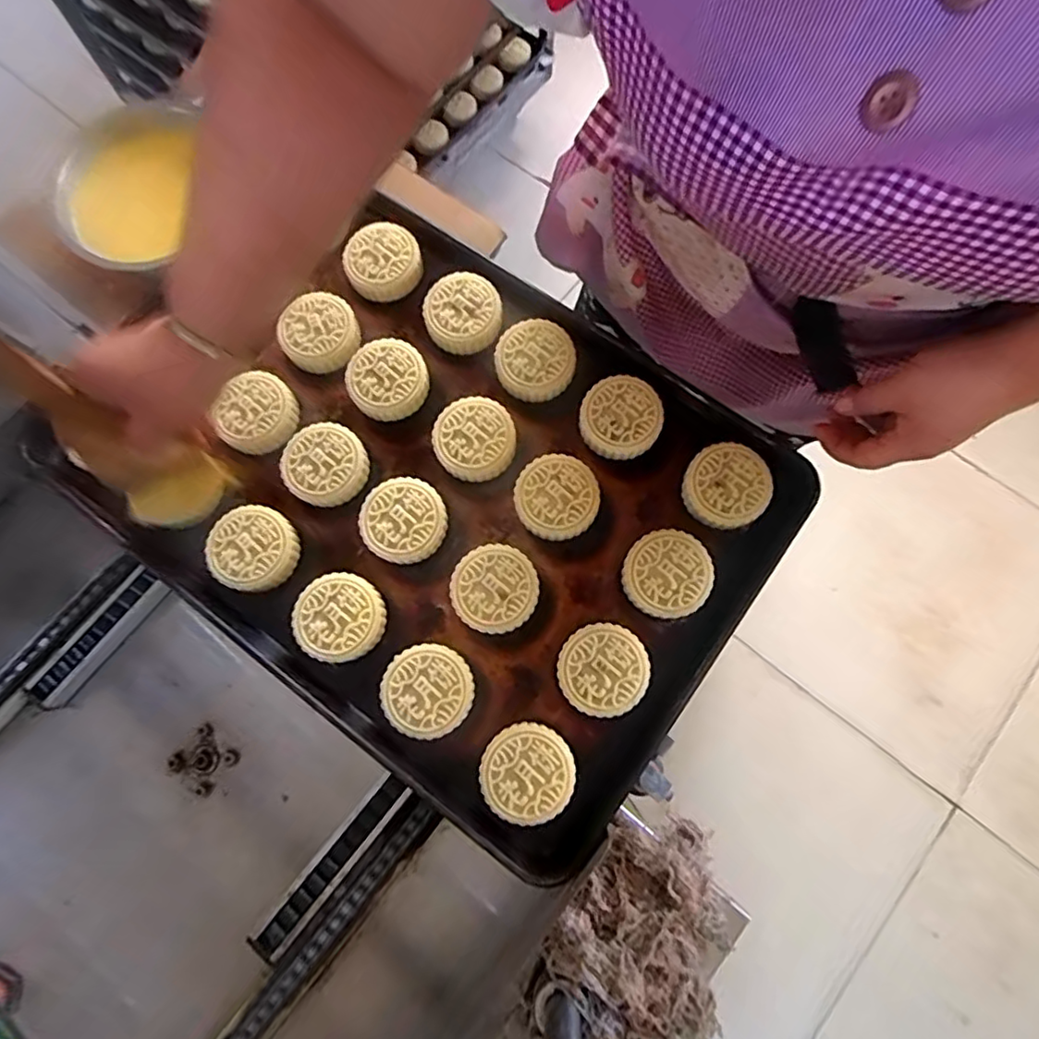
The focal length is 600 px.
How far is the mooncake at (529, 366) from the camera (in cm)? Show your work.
Endpoints: (534, 318), (534, 403)
Actual size: about 7.8 cm
Apparent size = 403 - 318 = 85 px
Depth = focal length * actual size / apparent size = 600 * 7.8 / 85 = 55.1 cm
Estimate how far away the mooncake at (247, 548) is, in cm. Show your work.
Endpoints: (204, 548), (301, 548)
Actual size: about 8.3 cm
Apparent size = 301 - 204 = 97 px
Depth = focal length * actual size / apparent size = 600 * 8.3 / 97 = 51.3 cm
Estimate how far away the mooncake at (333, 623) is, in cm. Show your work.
Endpoints: (290, 616), (387, 616)
Actual size: about 8.0 cm
Apparent size = 387 - 290 = 97 px
Depth = focal length * actual size / apparent size = 600 * 8.0 / 97 = 49.5 cm
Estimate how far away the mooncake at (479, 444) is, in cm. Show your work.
Endpoints: (473, 396), (473, 483)
Actual size: about 7.7 cm
Apparent size = 483 - 396 = 87 px
Depth = focal length * actual size / apparent size = 600 * 7.7 / 87 = 53.1 cm
